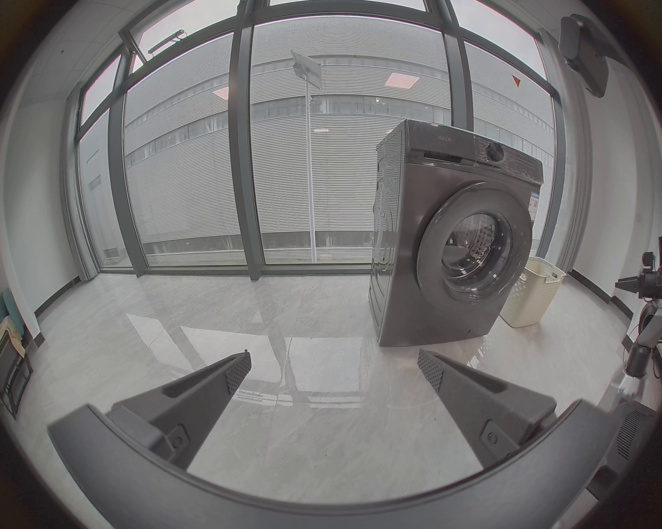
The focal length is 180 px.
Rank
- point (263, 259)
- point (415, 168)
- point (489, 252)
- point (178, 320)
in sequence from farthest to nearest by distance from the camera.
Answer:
1. point (263, 259)
2. point (178, 320)
3. point (489, 252)
4. point (415, 168)

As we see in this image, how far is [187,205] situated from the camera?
1169 millimetres

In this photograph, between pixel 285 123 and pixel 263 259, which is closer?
pixel 285 123

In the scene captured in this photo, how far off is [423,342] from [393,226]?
542 millimetres

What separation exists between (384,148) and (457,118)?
896 millimetres

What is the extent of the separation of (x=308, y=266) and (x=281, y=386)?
906 mm

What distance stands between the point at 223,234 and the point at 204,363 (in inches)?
38.90

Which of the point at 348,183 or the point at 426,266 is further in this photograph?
the point at 348,183

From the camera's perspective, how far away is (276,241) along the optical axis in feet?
4.35

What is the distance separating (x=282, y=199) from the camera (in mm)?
1187

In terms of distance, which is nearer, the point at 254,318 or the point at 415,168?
the point at 415,168

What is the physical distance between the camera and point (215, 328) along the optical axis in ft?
2.74

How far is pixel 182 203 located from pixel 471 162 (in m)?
1.79

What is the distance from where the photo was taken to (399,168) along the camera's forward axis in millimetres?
458

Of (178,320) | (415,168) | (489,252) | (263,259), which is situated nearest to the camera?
(415,168)

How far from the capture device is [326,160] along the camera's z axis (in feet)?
3.50

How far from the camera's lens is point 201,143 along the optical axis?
0.96 m

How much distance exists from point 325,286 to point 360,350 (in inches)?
21.88

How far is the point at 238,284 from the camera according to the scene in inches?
49.17

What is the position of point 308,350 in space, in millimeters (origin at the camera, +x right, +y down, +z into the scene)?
(-99, 378, 738)

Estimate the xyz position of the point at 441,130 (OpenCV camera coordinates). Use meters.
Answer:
(0.296, -0.360, 0.362)

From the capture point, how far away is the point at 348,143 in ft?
3.32

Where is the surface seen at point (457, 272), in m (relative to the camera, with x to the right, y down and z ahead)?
(0.513, 0.034, 0.636)
